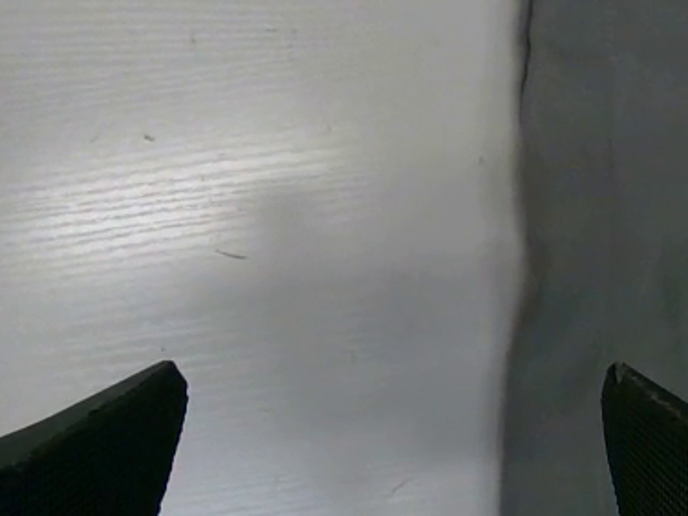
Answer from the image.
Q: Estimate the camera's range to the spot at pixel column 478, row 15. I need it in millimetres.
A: 312 millimetres
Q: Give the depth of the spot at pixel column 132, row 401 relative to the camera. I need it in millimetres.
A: 125 millimetres
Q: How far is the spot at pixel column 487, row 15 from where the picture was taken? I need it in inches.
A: 12.3 inches
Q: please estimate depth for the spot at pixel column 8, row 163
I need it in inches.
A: 11.8 inches
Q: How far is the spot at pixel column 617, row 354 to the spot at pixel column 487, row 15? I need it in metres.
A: 0.161 metres
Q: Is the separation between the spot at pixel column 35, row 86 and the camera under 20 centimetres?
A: No
